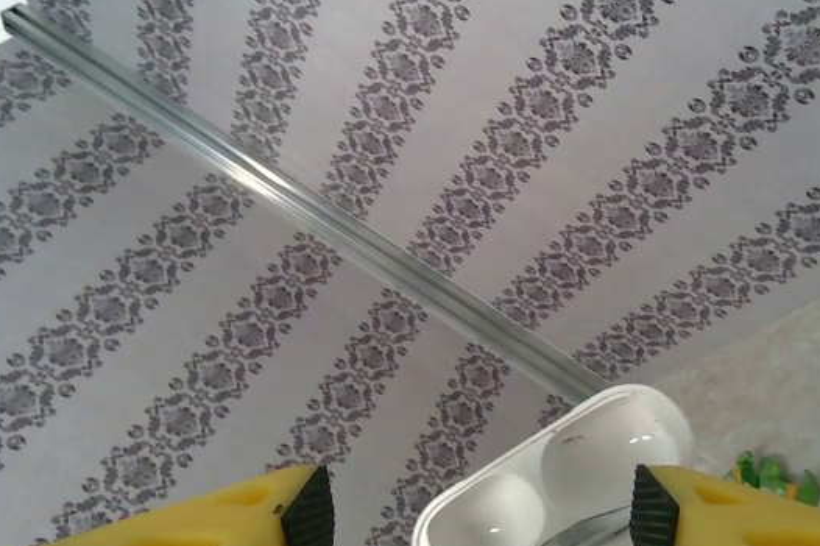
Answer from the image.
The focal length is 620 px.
From fingertips to the case lid located at [543, 509], what's the distance? Round it.
Answer: I'd put it at 1 inch.
